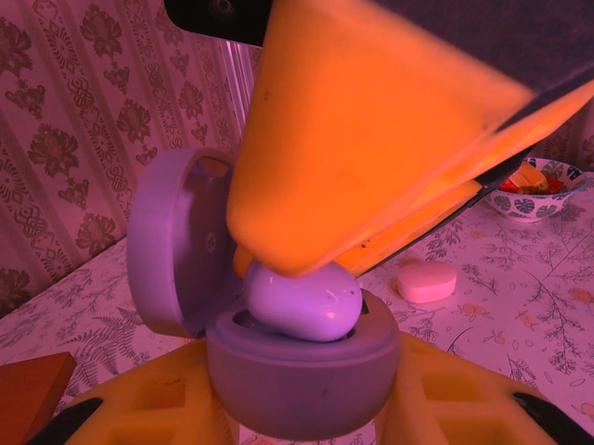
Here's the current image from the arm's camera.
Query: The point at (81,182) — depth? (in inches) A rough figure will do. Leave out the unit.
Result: 21
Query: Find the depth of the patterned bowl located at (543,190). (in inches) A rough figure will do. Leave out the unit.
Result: 18
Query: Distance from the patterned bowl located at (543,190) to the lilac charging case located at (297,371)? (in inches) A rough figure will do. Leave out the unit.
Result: 20
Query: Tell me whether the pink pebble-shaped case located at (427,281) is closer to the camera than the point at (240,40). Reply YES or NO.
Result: NO
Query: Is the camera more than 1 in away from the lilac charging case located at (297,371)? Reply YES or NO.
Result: YES
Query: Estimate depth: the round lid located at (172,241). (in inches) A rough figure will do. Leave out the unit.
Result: 2
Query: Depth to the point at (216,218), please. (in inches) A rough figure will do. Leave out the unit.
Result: 3
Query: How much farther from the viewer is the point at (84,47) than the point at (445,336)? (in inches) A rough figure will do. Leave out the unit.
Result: 8
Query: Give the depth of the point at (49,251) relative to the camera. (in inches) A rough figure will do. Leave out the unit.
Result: 20
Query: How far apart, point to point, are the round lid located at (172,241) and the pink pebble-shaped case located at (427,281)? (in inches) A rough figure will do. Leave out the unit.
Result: 13
